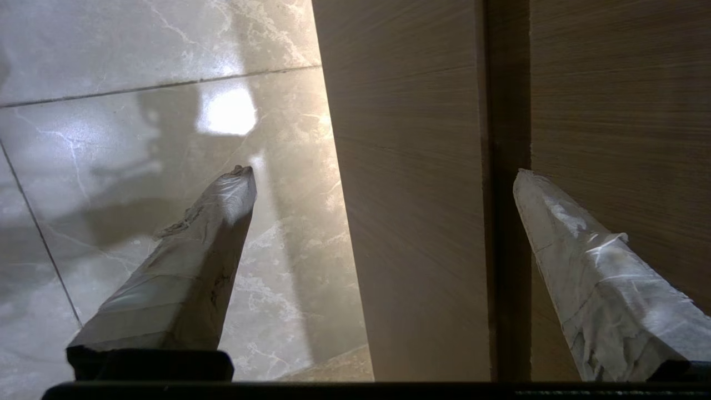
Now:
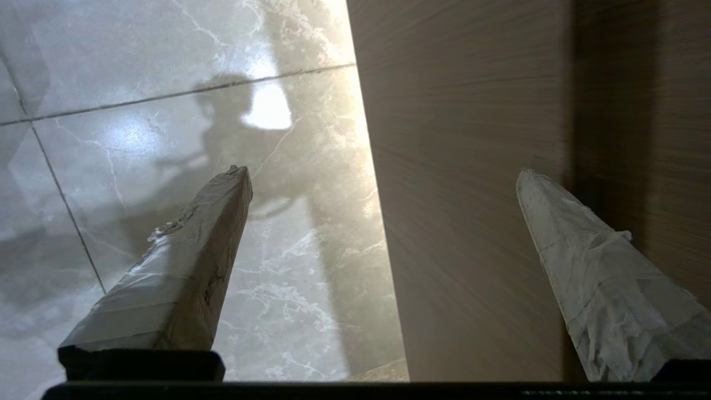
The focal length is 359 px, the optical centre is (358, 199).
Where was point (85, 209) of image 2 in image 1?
[44, 201]
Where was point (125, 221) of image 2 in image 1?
[88, 214]
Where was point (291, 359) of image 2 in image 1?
[256, 349]
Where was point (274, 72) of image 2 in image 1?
[241, 71]
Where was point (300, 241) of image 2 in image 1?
[265, 233]
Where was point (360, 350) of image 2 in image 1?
[323, 339]
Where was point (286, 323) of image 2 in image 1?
[252, 314]
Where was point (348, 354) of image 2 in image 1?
[311, 342]
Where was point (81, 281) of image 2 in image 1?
[38, 275]
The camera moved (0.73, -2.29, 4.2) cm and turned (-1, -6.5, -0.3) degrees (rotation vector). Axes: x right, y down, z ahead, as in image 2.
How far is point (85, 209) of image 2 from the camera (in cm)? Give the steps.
Match in image 1: (44, 201)
Lens distortion: small
Corrected for the turn = (44, 201) rotated by (1, 6.5, 0.3) degrees = (110, 193)
Disparity in x = 110 - 85 = 25 px
Pixels from centre = 110 - 358 = -248 px
Depth = (focal length * move right - pixels from centre * move ahead) / disparity = (359 * 0.73 - (-248) * 4.2) / 25 = (262.07 - (-1041.6)) / 25 = 1303.67 / 25 = 52.1 cm
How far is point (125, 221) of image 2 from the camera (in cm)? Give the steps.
Match in image 1: (88, 214)
Lens distortion: small
Corrected for the turn = (88, 214) rotated by (1, 6.5, 0.3) degrees = (147, 206)
Disparity in x = 147 - 125 = 22 px
Pixels from centre = 147 - 358 = -211 px
Depth = (focal length * move right - pixels from centre * move ahead) / disparity = (359 * 0.73 - (-211) * 4.2) / 22 = (262.07 - (-886.2)) / 22 = 1148.27 / 22 = 52.2 cm
